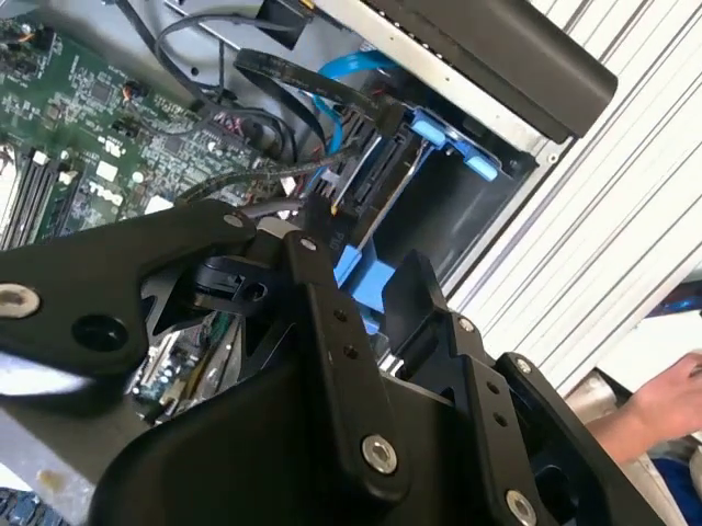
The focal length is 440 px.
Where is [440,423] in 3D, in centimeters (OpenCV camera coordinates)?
(1.9, 3.4, 9.0)

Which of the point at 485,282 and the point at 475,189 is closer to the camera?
the point at 475,189

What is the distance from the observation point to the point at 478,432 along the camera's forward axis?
82mm

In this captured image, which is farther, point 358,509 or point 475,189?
point 475,189

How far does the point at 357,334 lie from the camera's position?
0.295 feet

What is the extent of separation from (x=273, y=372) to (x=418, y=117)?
0.15 meters

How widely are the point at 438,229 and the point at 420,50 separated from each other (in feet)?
0.39

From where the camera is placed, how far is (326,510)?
0.207 ft

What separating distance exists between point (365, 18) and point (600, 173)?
29.3cm

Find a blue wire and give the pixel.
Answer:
(354, 63)

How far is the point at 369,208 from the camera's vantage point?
22.2 centimetres

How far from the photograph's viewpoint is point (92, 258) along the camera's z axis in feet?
0.25

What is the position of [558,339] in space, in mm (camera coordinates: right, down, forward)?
(218, 81, 450)

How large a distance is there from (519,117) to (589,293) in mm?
302

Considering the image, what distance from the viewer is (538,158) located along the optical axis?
7.72 inches

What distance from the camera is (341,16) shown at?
0.555 ft

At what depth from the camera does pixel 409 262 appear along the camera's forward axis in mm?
157

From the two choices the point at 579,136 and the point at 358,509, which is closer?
the point at 358,509
